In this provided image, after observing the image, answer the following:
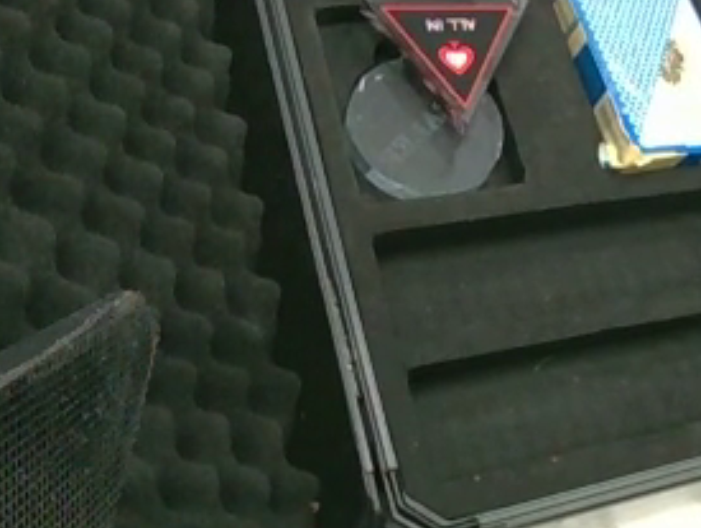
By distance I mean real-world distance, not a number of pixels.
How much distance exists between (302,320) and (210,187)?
5.5cm

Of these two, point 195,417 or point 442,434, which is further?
point 442,434

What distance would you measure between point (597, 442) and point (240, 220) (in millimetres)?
153

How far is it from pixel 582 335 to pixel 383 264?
0.258 feet

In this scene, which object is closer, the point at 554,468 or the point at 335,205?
the point at 554,468

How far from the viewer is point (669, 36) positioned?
41.8 cm

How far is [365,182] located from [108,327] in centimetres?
25.2

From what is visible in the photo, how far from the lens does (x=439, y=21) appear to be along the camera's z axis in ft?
1.324

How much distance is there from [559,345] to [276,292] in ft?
0.347

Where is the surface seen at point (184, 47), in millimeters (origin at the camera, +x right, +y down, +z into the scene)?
(-60, -80, 373)

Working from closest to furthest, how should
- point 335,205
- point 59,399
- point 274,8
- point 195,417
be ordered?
point 59,399 < point 195,417 < point 335,205 < point 274,8

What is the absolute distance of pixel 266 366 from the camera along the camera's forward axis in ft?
1.094

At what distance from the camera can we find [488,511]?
332 millimetres

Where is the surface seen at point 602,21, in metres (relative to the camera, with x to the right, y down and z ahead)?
(0.108, -0.104, 0.413)

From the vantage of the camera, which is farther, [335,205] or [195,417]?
[335,205]

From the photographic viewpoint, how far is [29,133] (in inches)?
11.14

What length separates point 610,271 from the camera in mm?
396

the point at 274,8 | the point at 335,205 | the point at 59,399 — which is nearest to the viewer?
the point at 59,399

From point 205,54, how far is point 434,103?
0.091 metres

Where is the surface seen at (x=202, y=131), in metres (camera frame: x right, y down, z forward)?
(-0.051, -0.047, 0.361)

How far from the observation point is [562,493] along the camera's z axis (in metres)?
0.339

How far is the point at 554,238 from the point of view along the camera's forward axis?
39.5 centimetres

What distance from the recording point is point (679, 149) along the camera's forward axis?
39.2 centimetres
